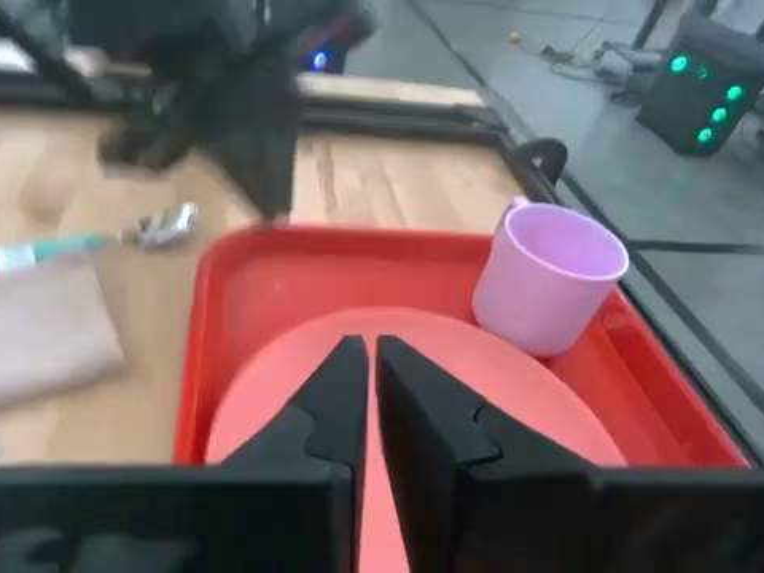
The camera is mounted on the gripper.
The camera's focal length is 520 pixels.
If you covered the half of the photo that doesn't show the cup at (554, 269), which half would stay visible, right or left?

right

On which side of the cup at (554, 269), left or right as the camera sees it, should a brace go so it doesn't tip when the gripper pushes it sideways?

right

